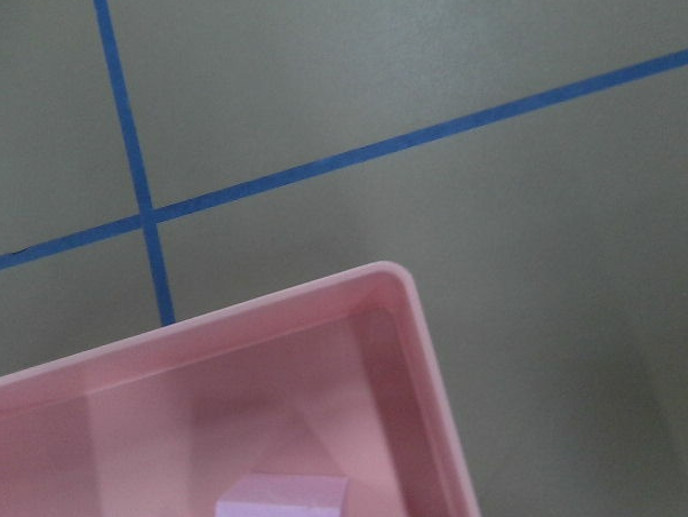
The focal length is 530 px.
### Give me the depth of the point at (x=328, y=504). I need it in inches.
The depth is 10.6 inches.

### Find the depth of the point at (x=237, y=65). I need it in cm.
It's 37.5 centimeters away.

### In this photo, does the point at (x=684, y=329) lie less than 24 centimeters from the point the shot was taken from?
No.

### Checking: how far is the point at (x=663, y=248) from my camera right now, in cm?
About 33.0 centimeters from the camera.

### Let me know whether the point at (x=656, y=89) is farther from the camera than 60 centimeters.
No.

